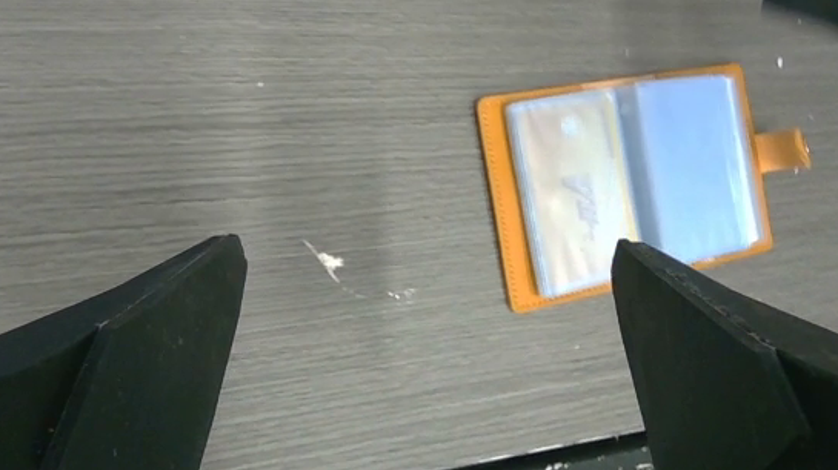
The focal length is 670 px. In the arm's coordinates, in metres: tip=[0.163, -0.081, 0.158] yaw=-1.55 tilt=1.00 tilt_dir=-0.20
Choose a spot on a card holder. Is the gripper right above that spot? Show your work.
Card holder: pixel (626, 157)
Going straight down, the gripper lands at: (321, 244)
Gap right in the image ≈ 0.148 m
Gap up in the image ≈ 0.042 m
Image right, in the arm's axes = (cos(yaw), sin(yaw)) = (cos(-1.55), sin(-1.55)) = (0.021, -1.000)
Image up, in the arm's axes = (-sin(yaw), cos(yaw)) = (1.000, 0.021)
Move = gap right × image right + gap up × image up = 0.148 × (0.021, -1.000) + 0.042 × (1.000, 0.021) = (0.045, -0.147) m
New position = tip + move = (0.163, -0.081) + (0.045, -0.147) = (0.208, -0.228) m
Length of the move = √(0.045² + (-0.147)²) = 0.154 m
Lined up (within 0.02 m)? 0.154 ≥ 0.02, so no
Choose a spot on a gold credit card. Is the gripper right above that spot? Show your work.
Gold credit card: pixel (566, 145)
Going straight down, the gripper lands at: (321, 244)
Gap right in the image ≈ 0.116 m
Gap up in the image ≈ 0.047 m
Image right, in the arm's axes = (cos(yaw), sin(yaw)) = (cos(-1.55), sin(-1.55)) = (0.021, -1.000)
Image up, in the arm's axes = (-sin(yaw), cos(yaw)) = (1.000, 0.021)
Move = gap right × image right + gap up × image up = 0.116 × (0.021, -1.000) + 0.047 × (1.000, 0.021) = (0.049, -0.115) m
New position = tip + move = (0.163, -0.081) + (0.049, -0.115) = (0.212, -0.196) m
Length of the move = √(0.049² + (-0.115)²) = 0.125 m
Lined up (within 0.02 m)? 0.125 ≥ 0.02, so no
